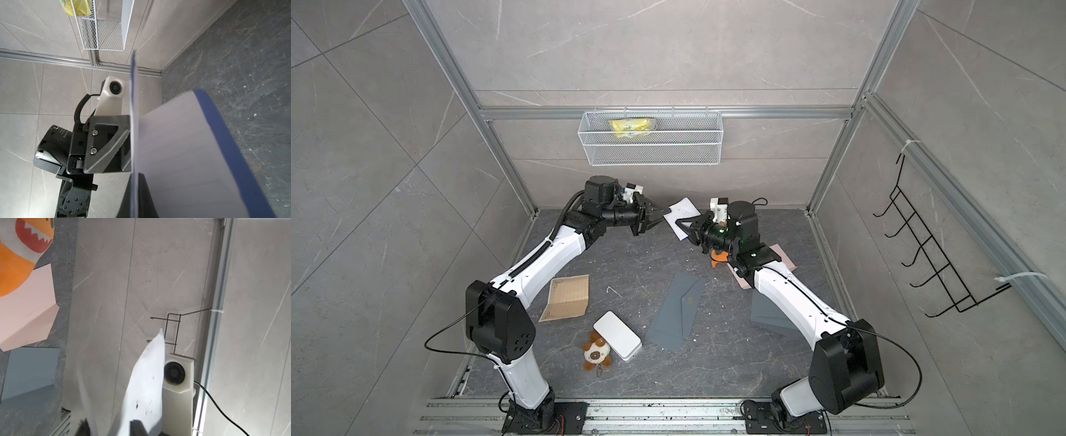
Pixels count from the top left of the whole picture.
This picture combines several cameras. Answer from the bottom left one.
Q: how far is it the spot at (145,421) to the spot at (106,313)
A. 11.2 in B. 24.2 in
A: B
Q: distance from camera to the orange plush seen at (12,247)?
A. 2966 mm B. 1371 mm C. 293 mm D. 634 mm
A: C
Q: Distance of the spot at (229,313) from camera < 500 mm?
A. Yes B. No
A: B
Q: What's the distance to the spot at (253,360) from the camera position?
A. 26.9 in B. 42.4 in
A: A
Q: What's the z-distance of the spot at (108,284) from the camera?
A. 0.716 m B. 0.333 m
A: A
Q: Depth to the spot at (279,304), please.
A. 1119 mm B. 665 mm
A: B
